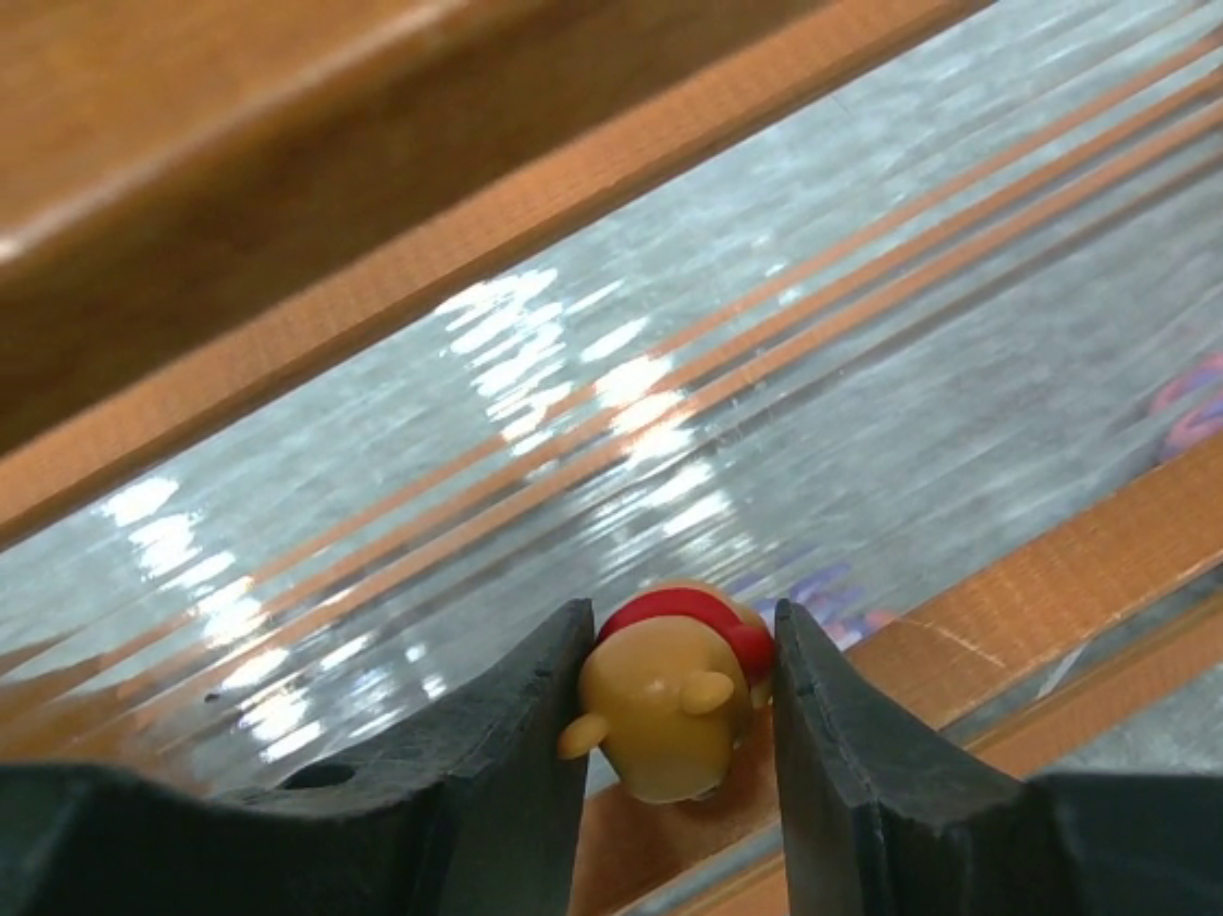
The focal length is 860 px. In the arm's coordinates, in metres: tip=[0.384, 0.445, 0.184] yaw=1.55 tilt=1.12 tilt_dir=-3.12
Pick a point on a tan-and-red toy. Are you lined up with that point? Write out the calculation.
Tan-and-red toy: at (658, 738)
Spot straight below the gripper: (682, 623)
Error right in the image ≈ 0.000 m
Error up in the image ≈ -0.019 m
Image right, in the arm's axes = (cos(yaw), sin(yaw)) = (cos(1.55), sin(1.55)) = (0.021, 1.000)
Image up, in the arm's axes = (-sin(yaw), cos(yaw)) = (-1.000, 0.021)
Move = error right * image right + error up * image up = 0.000 * (0.021, 1.000) + (-0.019) * (-1.000, 0.021) = (0.019, 0.000) m
Goal = tip + move = (0.384, 0.445) + (0.019, 0.000) = (0.403, 0.445) m
Distance to move = sqrt(0.019^2 + 0.000^2) = 0.019 m
Lined up (within 0.02 m)? 0.019 < 0.02, so yes
